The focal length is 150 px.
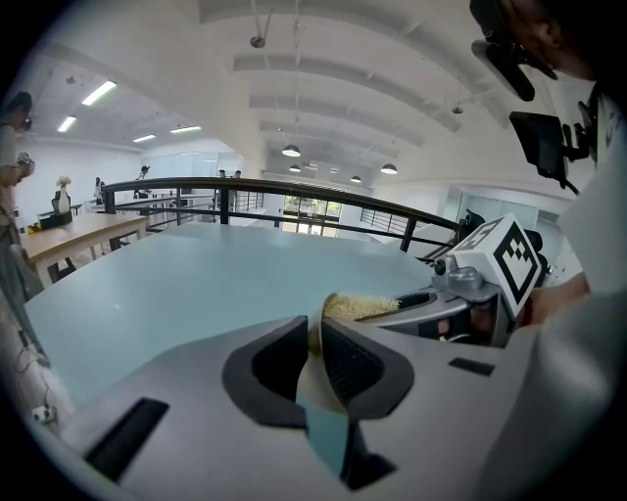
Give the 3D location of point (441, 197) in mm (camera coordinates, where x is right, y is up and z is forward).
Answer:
(3691, 1466, 3370)

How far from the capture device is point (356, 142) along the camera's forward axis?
4.249 metres

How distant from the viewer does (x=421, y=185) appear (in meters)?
4.038

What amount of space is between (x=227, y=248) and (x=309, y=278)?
280 millimetres

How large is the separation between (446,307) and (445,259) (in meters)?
0.060

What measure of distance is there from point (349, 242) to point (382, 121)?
446.5 cm

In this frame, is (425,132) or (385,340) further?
(425,132)

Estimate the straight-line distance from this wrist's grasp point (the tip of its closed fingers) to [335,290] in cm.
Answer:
23.2

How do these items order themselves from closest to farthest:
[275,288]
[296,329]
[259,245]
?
[296,329], [275,288], [259,245]

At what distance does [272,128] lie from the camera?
3961 mm

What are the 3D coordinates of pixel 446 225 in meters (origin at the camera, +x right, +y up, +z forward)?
(1.177, 0.197, 1.048)

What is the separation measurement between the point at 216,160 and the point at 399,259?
570.5 centimetres

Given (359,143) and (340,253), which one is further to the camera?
(359,143)

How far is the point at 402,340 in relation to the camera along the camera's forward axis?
0.065 metres

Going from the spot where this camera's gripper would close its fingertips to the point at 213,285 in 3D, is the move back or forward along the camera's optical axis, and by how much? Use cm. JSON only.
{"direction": "forward", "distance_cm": 15.1}

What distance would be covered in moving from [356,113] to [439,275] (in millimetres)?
4683

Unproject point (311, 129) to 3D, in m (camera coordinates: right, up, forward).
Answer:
(-0.091, 3.752, 3.947)

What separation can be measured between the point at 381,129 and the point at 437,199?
8.601ft

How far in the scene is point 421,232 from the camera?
2.734 meters

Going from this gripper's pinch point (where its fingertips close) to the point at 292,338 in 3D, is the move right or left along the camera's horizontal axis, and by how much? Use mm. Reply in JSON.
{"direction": "left", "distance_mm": 22}

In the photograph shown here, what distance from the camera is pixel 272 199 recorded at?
5613 millimetres

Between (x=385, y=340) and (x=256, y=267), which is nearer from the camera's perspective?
(x=385, y=340)

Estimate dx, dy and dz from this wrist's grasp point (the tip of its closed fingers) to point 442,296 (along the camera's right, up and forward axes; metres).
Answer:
(0.120, 0.004, 0.005)

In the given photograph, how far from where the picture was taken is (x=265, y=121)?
3.658 meters

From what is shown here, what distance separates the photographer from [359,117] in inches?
123.88

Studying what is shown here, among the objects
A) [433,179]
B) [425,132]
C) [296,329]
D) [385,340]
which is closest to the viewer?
[385,340]

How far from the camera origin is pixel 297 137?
4328mm
